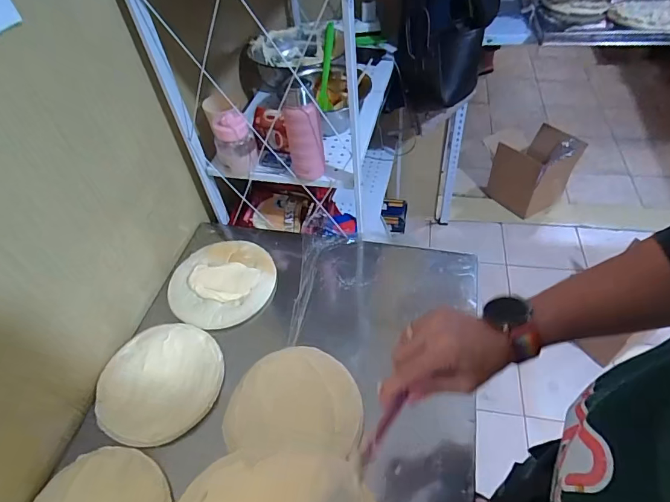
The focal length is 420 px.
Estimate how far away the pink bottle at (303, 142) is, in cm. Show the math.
Endpoints: (300, 106), (311, 181)
Physical size ≈ 13.8 cm
Size in pixels = sqrt((311 - 300)^2 + (181 - 106)^2) = 76 px
Distance = focal length * physical size / size in pixels = 420 * 13.8 / 76 = 76.3 cm
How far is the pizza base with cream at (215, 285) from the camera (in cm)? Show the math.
Endpoints: (168, 284), (276, 284)
Physical size ≈ 20.7 cm
Size in pixels = 276 - 168 = 108 px
Distance = focal length * physical size / size in pixels = 420 * 20.7 / 108 = 80.5 cm
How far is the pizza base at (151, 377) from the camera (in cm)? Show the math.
Endpoints: (96, 383), (222, 383)
Physical size ≈ 20.6 cm
Size in pixels = 222 - 96 = 126 px
Distance = focal length * physical size / size in pixels = 420 * 20.6 / 126 = 68.7 cm
